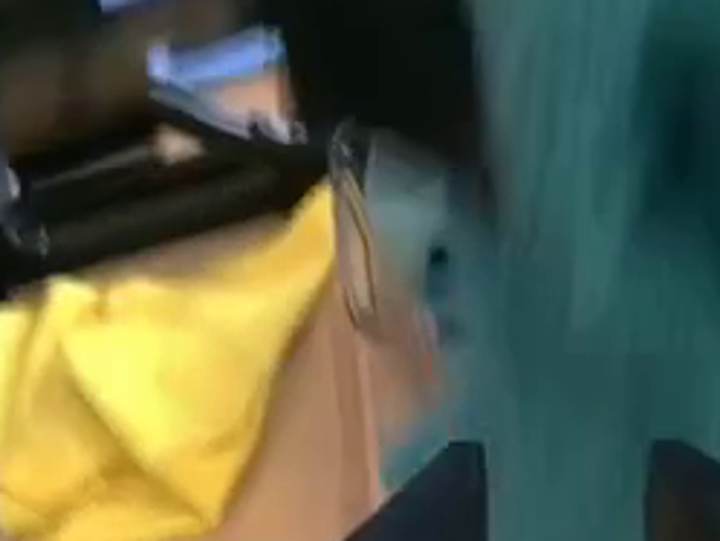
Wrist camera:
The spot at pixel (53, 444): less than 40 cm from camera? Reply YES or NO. NO.
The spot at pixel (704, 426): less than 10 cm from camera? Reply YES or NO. NO.
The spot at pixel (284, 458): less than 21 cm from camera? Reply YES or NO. NO.
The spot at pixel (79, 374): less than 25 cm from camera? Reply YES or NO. NO.
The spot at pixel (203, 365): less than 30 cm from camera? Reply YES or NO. NO.
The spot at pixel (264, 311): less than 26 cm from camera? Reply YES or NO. NO.
